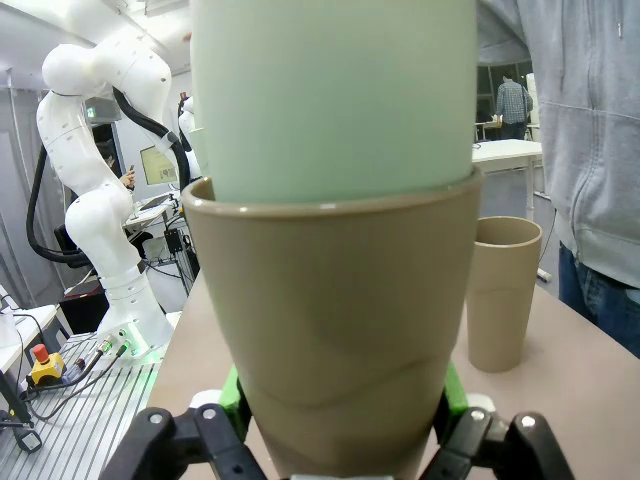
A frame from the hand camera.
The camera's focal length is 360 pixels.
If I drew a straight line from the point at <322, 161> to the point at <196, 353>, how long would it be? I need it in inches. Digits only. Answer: 20.6
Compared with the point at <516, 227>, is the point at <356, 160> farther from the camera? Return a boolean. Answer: False
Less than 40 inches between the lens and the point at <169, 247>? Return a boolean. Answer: False
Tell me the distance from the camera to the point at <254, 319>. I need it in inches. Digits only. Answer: 3.0
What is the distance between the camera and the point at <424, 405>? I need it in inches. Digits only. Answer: 3.7
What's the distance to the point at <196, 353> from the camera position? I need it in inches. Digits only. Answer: 20.4
